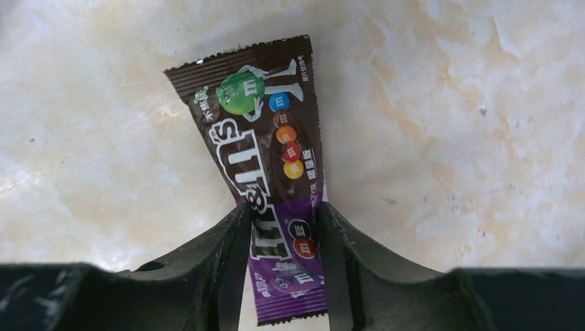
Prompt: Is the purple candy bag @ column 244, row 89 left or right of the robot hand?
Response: It's left for the purple candy bag @ column 244, row 89.

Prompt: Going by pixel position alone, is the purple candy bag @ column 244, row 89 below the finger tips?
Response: No.

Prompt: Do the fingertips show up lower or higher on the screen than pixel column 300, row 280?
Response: In the picture, the fingertips appear higher than pixel column 300, row 280.

